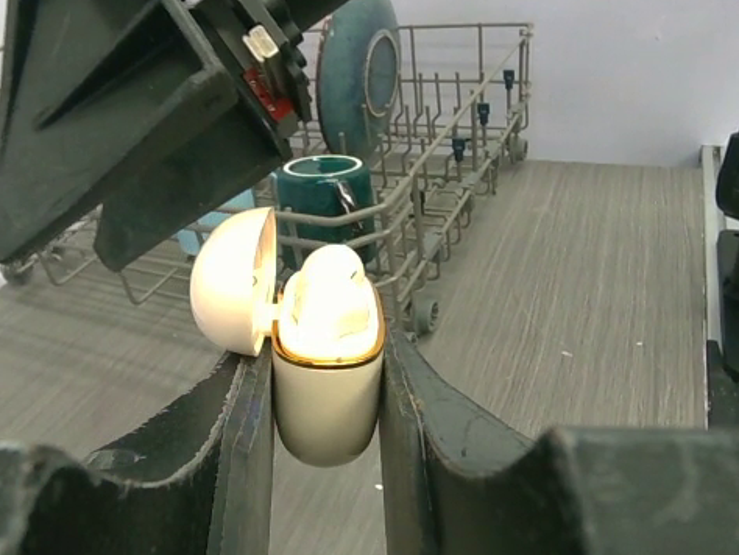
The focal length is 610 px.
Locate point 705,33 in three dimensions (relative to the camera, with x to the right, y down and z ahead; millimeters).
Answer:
(371, -270, 683)

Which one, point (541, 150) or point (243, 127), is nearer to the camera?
point (243, 127)

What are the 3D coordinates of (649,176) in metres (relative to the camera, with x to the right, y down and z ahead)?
(0.320, -0.116, 0.712)

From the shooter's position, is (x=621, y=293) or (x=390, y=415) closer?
(x=390, y=415)

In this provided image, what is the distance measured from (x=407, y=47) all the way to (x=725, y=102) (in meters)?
0.381

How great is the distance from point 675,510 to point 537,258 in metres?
0.585

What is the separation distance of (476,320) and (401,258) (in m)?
0.101

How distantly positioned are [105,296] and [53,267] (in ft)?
0.366

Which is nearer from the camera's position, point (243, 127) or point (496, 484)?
point (496, 484)

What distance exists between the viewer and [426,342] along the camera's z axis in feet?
1.691

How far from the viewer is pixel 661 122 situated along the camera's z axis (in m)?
0.749

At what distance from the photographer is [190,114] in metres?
0.144

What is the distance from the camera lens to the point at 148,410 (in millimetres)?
485

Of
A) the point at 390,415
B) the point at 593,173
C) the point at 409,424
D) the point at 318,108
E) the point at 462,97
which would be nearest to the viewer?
the point at 409,424

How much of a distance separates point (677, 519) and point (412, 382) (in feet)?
0.238

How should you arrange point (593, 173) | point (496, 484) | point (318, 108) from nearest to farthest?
point (496, 484) → point (318, 108) → point (593, 173)

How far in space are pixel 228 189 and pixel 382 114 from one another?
20.18 inches

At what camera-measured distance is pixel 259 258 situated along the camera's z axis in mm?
122

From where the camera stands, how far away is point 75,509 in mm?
41

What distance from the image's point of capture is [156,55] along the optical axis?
148mm

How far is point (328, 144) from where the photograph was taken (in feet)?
2.195

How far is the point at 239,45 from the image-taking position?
0.173 metres

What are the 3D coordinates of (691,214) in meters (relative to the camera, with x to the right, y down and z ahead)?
(0.328, -0.065, 0.635)
